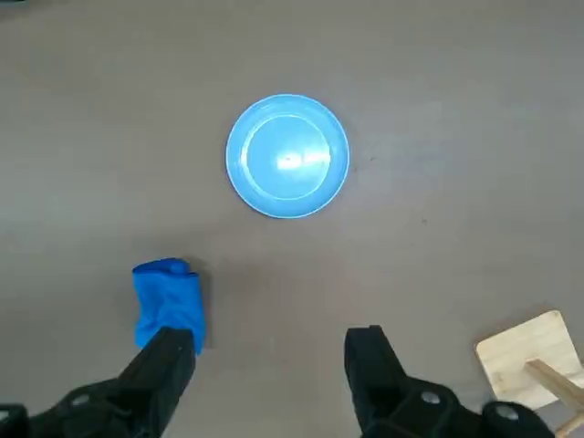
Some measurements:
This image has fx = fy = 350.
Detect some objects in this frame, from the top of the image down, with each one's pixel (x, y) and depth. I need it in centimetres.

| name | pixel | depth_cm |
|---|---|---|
| blue plate | [287, 156] | 58.2 |
| blue cloth | [169, 295] | 57.7 |
| wooden stand | [535, 363] | 62.3 |

